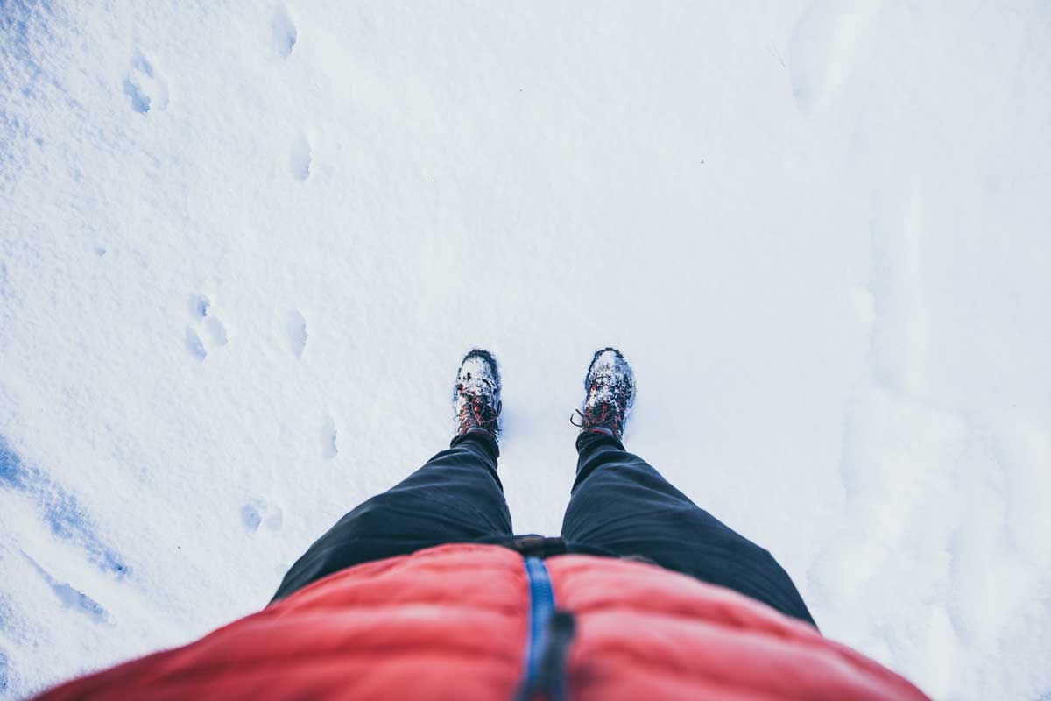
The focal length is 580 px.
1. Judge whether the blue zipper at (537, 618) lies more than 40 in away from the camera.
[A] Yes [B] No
B
